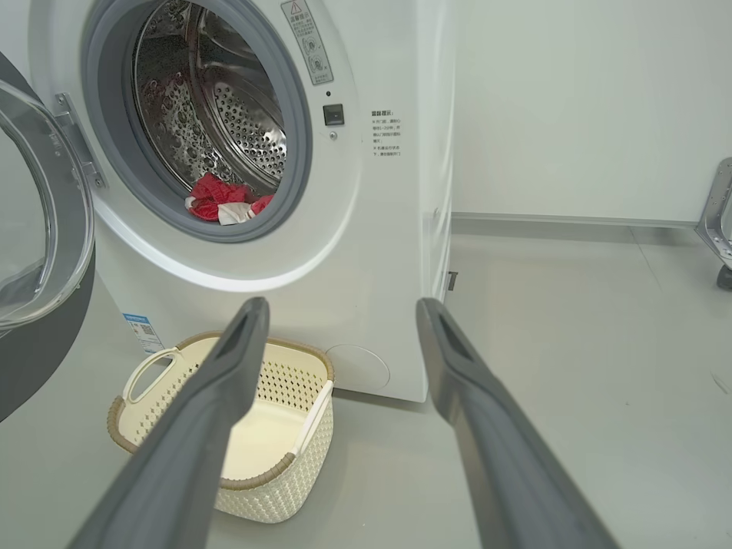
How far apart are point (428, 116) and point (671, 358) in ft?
2.000

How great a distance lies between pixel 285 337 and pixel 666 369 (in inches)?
24.80

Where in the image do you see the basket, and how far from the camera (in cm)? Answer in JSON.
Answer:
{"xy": [297, 467], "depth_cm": 42.1}

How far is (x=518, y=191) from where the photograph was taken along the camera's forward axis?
0.976m

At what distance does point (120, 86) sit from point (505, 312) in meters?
0.773

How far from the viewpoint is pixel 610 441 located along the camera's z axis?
1.792 ft

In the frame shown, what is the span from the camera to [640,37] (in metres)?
0.767

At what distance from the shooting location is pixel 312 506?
48.3cm

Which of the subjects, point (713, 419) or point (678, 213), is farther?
point (678, 213)

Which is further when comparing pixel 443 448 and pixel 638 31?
pixel 638 31

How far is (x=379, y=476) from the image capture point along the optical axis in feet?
1.697

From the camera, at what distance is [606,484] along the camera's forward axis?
492mm

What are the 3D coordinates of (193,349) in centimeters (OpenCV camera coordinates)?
(-28.0, 12.2, 58.2)

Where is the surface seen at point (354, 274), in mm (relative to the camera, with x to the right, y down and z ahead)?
(-16, 0, 491)

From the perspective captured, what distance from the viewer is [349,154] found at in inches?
16.89

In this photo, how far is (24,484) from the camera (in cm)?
52.1

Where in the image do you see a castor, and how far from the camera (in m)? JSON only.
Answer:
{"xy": [730, 279], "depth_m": 0.807}

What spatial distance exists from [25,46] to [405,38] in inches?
17.73

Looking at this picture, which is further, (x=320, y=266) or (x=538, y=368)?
(x=538, y=368)
